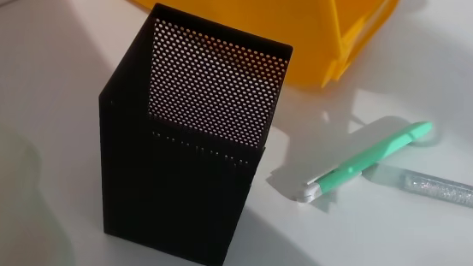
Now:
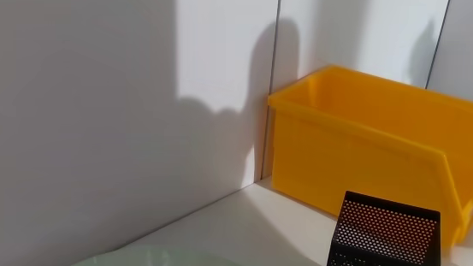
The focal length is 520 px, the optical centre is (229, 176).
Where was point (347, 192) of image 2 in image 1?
[157, 6]
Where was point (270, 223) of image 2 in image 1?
[89, 38]
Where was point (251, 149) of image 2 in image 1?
out of view
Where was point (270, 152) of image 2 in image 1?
out of view
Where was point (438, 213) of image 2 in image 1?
[290, 49]
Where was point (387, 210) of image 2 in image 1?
[212, 38]
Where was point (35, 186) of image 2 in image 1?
out of view
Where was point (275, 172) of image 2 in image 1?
out of view
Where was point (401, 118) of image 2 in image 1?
out of view
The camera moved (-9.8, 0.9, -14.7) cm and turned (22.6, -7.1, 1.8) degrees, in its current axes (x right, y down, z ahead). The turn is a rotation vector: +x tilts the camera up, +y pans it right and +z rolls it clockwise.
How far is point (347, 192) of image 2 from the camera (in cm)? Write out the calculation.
Same point in image 1: (157, 6)
Lens distortion: small
With the camera's turn undone = (157, 6) rotated by (-22.6, 7.1, -1.8) degrees = (223, 219)
Parallax in x = 223 − 347 = -124 px
Pixels from centre = 223 − 229 = -6 px
Depth = (focal length × move right − pixels from centre × move ahead) / parallax = (520 × (-9.8) − (-6) × (-14.7)) / (-124) = (-5096 − 88.2) / (-124) = -5184.2 / (-124) = 41.8 cm
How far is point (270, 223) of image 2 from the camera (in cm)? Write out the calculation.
Same point in image 1: (89, 38)
Lens distortion: small
With the camera's turn undone = (89, 38) rotated by (-22.6, 7.1, -1.8) degrees = (158, 251)
Parallax in x = 158 − 270 = -112 px
Pixels from centre = 158 − 229 = -71 px
Depth = (focal length × move right − pixels from centre × move ahead) / parallax = (520 × (-9.8) − (-71) × (-14.7)) / (-112) = (-5096 − 1043.7) / (-112) = -6139.7 / (-112) = 54.8 cm
